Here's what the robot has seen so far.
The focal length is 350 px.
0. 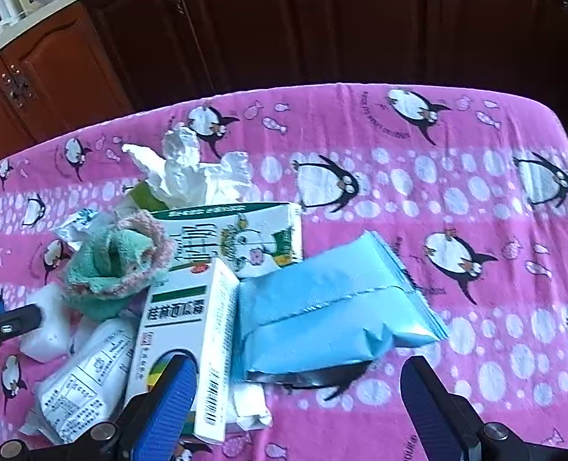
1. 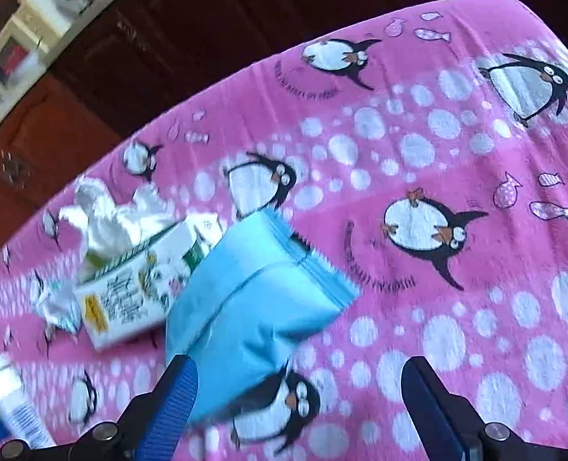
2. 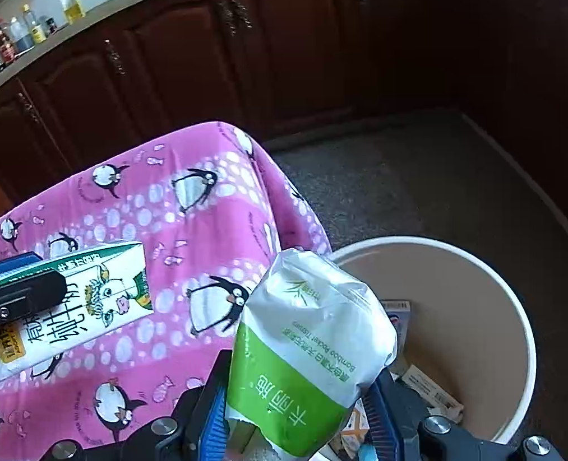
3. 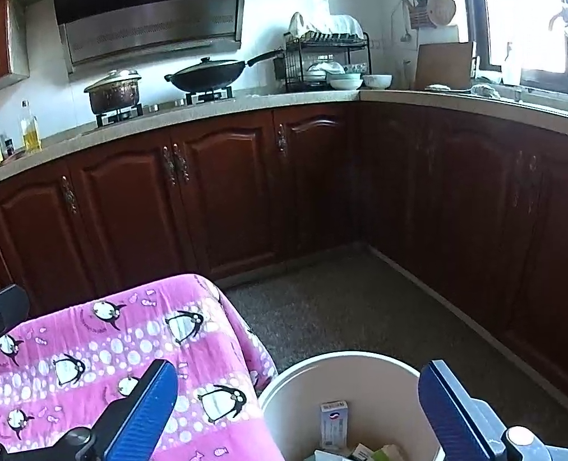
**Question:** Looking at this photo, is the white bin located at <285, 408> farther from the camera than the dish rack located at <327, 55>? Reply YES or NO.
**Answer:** NO

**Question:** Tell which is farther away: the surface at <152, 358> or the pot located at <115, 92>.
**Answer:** pot located at <115, 92>

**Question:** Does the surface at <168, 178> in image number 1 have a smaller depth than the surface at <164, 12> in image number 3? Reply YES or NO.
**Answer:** YES

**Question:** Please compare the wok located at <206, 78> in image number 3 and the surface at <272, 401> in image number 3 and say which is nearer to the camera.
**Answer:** surface at <272, 401> in image number 3

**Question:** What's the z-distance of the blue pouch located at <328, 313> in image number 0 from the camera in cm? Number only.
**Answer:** 17.1

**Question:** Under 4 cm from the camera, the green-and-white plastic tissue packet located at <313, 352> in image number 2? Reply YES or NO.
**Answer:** NO

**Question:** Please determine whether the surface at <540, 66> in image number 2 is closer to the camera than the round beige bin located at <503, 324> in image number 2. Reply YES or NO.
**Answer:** NO

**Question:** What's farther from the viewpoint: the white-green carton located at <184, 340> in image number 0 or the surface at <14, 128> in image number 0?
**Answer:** surface at <14, 128> in image number 0

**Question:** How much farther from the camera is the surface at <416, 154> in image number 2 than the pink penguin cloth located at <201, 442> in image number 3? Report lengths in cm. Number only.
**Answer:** 91.9

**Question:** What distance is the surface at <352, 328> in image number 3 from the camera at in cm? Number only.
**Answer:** 122.2

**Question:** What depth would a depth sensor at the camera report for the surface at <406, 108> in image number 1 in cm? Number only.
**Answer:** 19.7

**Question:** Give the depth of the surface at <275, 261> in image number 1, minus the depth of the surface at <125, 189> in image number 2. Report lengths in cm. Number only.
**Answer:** -22.9

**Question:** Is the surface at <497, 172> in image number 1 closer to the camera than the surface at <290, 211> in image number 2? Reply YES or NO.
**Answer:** YES

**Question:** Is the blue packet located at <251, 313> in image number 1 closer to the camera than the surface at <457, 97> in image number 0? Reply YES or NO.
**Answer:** YES

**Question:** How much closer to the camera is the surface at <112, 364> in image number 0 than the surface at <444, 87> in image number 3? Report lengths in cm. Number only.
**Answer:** 98.6

